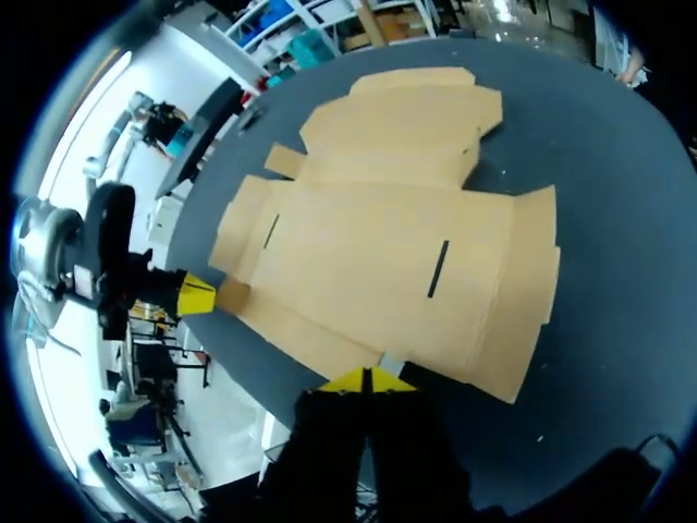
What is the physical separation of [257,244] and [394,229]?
0.170 m

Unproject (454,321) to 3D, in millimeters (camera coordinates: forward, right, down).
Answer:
(142, 60, 28)

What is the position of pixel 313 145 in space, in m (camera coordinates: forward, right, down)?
(0.255, -0.067, -0.175)

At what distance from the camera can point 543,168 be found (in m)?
0.132

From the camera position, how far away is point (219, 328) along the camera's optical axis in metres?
0.260

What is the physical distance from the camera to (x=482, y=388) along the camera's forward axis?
0.365 ft

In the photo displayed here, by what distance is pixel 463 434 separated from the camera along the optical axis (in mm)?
120

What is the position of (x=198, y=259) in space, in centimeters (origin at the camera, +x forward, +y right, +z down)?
(33.8, -30.5, -3.7)

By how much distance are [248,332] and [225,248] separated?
0.113 meters

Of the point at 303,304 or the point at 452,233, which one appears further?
the point at 303,304

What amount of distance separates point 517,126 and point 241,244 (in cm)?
34.4

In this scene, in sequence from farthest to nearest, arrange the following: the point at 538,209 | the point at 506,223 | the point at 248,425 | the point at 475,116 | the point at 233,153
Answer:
1. the point at 248,425
2. the point at 233,153
3. the point at 475,116
4. the point at 506,223
5. the point at 538,209

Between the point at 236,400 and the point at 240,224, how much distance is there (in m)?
1.538

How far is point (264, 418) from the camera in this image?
3.665ft

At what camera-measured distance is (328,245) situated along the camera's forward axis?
204 mm

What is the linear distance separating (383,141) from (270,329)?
223 mm

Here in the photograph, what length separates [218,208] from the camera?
348mm

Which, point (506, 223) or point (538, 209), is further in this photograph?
point (506, 223)

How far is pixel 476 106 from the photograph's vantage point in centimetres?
16.7

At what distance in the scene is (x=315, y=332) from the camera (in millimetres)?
185

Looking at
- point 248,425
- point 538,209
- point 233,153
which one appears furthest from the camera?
point 248,425

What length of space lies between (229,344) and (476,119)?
37.8cm

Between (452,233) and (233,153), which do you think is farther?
(233,153)
